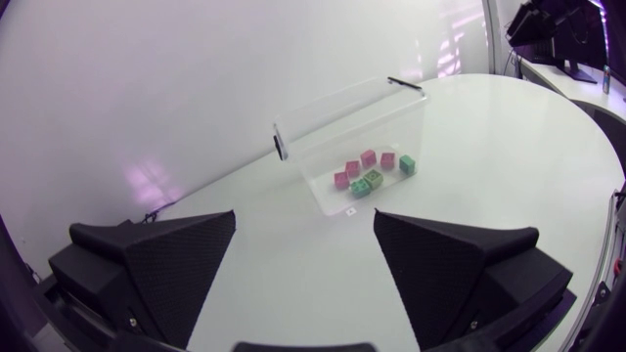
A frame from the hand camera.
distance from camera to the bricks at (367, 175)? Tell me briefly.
Looks like 0.404 m.
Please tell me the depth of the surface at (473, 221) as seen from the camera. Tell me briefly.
Somewhere near 0.296 m.
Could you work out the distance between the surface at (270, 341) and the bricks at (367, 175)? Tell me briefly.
It's about 0.339 m.
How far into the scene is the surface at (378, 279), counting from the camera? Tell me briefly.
Around 0.295 m.
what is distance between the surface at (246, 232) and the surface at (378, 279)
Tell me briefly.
They're about 0.300 m apart.
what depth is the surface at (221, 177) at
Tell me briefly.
0.716 m or so.
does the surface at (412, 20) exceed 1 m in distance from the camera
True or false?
False.
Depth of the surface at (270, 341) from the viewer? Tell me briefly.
0.255 m or so.
